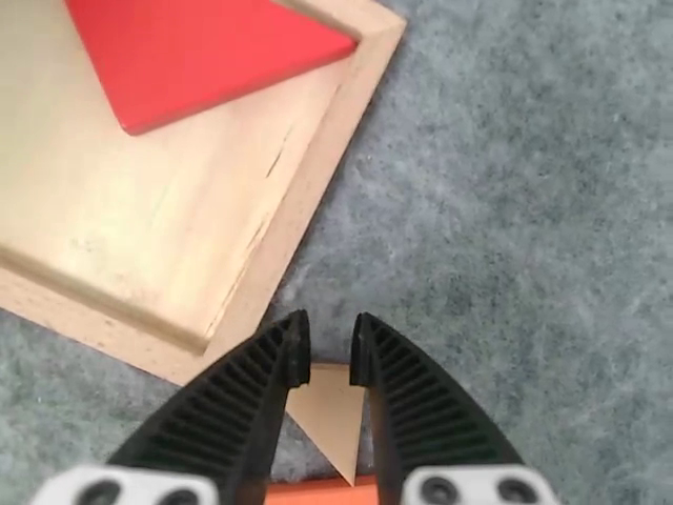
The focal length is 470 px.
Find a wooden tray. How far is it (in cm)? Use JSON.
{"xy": [159, 233], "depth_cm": 13.9}
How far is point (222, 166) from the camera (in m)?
0.14
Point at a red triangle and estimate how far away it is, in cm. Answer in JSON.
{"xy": [190, 54], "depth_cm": 13.1}
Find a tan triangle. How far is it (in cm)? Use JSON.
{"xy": [329, 404], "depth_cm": 14.1}
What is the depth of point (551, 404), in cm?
15.6
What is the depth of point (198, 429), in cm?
8.5
